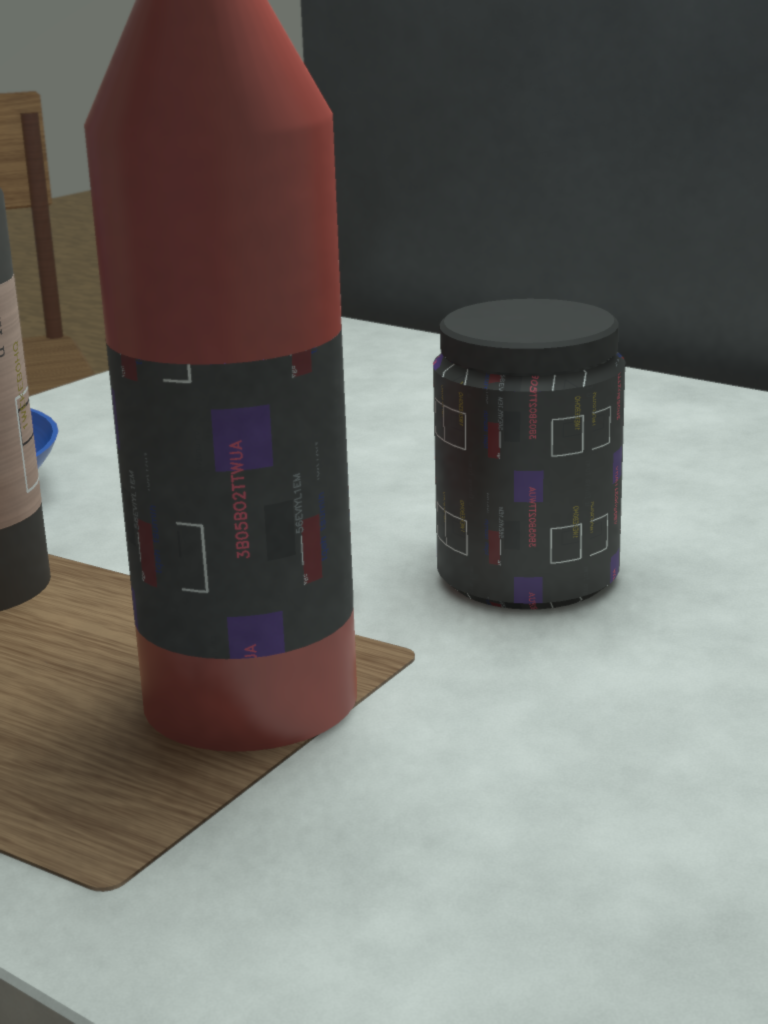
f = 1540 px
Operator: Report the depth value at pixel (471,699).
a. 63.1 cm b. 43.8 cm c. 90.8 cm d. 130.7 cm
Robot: a. 63.1 cm
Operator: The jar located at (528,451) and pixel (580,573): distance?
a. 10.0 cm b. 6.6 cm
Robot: b. 6.6 cm
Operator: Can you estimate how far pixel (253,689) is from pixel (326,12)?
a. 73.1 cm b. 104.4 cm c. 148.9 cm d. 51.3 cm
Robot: a. 73.1 cm
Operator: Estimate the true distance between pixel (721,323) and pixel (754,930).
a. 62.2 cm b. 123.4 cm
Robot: a. 62.2 cm
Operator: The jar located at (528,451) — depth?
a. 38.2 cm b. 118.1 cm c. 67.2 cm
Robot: c. 67.2 cm
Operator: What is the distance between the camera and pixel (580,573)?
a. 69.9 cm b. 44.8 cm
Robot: a. 69.9 cm
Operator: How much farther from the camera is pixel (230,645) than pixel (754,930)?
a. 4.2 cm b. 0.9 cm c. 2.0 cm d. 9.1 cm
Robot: d. 9.1 cm
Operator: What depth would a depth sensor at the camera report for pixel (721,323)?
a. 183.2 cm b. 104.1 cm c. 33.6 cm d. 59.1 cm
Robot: b. 104.1 cm
